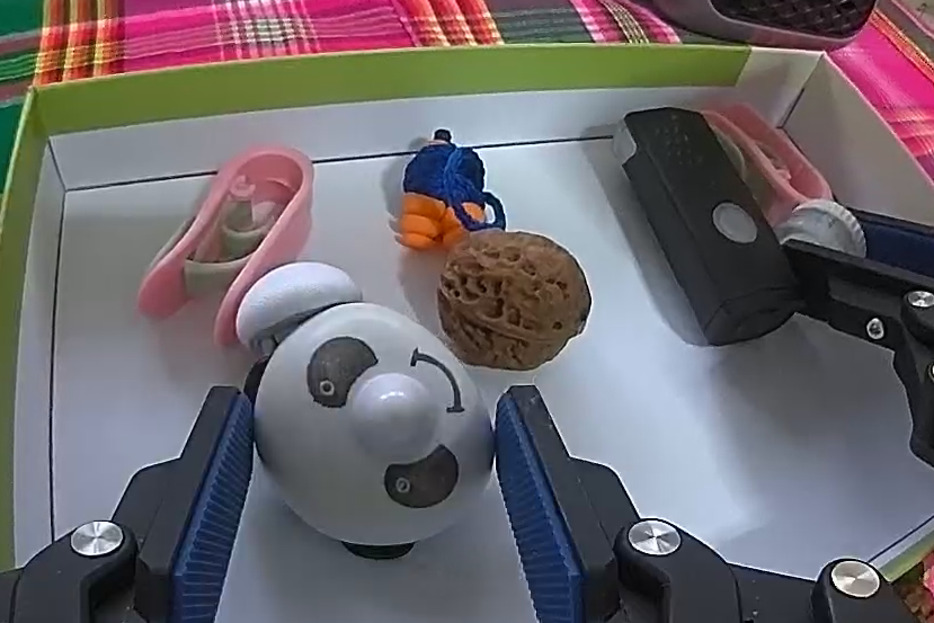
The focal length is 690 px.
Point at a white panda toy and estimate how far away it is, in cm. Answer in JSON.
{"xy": [370, 420], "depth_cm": 10.9}
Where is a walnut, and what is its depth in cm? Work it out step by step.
Location: (514, 299)
Endpoints: (438, 290), (589, 311)
Span in pixels = √((589 - 438)² + (311 - 290)²) = 152 px
Physical span ≈ 3.2 cm
Distance = focal length · physical span / span in pixels = 690 · 3.2 / 152 = 14.5 cm
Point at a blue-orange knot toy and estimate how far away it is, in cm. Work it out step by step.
Location: (451, 202)
Endpoints: (402, 203), (485, 173)
Span in pixels = √((485 - 402)² + (203 - 173)²) = 88 px
Physical span ≈ 2.1 cm
Distance = focal length · physical span / span in pixels = 690 · 2.1 / 88 = 16.5 cm
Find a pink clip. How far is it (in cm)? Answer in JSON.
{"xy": [250, 222], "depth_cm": 14.9}
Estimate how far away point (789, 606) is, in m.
0.065
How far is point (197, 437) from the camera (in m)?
0.103
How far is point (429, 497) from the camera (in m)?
0.111
